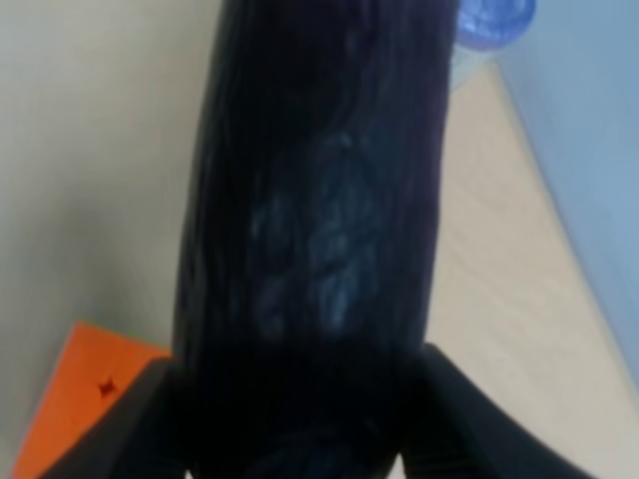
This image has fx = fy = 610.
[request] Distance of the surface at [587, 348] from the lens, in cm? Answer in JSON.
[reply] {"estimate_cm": 36}
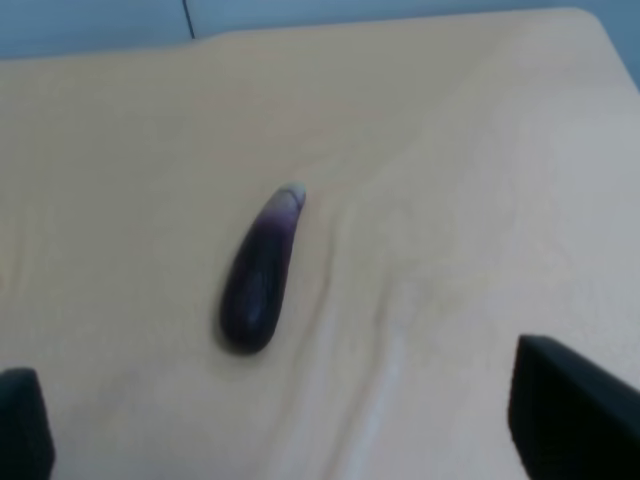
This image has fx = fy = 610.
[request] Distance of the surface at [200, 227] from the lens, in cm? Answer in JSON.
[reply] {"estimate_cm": 50}
